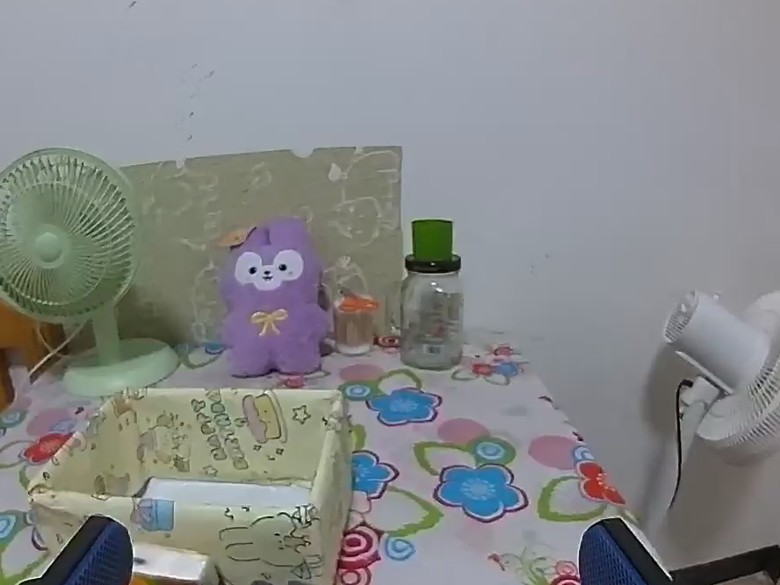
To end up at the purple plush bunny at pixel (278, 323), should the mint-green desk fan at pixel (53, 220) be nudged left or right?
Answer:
right
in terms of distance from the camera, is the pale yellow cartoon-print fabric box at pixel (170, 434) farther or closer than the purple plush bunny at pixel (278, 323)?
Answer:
closer
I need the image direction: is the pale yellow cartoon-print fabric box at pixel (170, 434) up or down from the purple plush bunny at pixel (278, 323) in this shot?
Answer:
down
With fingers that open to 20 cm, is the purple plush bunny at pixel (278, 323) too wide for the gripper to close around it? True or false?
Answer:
false
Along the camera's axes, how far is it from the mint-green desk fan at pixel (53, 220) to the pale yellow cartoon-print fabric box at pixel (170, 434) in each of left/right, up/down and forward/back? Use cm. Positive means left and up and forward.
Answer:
[-18.5, -22.3, -9.0]
